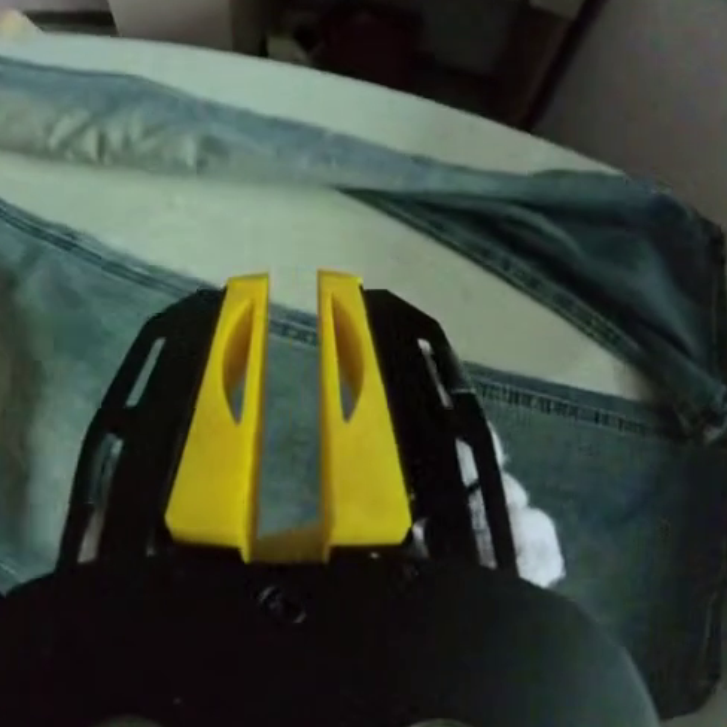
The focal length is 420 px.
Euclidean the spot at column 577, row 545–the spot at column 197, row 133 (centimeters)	35.6
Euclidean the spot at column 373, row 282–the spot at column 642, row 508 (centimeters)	22.0
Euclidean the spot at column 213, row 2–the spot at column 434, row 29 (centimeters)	88.1
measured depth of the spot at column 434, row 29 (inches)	49.5
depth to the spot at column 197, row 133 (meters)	0.252
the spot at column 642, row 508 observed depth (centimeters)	22.1
